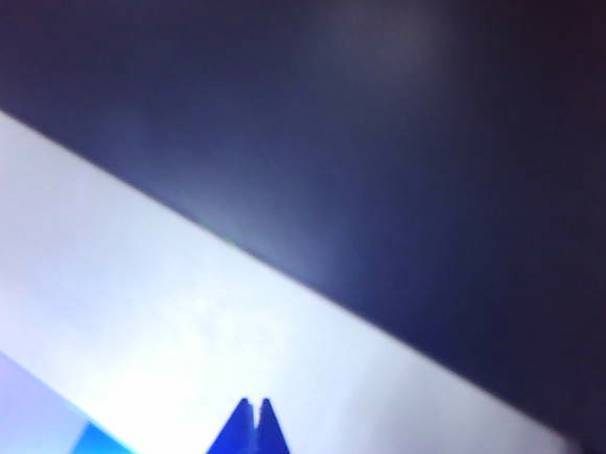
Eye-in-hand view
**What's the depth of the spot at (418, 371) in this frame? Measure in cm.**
15.6

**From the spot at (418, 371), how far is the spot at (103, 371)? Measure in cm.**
11.1

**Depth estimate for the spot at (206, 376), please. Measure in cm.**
16.5

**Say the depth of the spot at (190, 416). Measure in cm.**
16.3

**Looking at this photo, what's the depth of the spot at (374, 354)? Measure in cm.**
15.8

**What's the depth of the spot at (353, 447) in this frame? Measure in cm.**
15.2

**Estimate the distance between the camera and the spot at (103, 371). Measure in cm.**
17.1

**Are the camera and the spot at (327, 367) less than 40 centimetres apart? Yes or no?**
yes

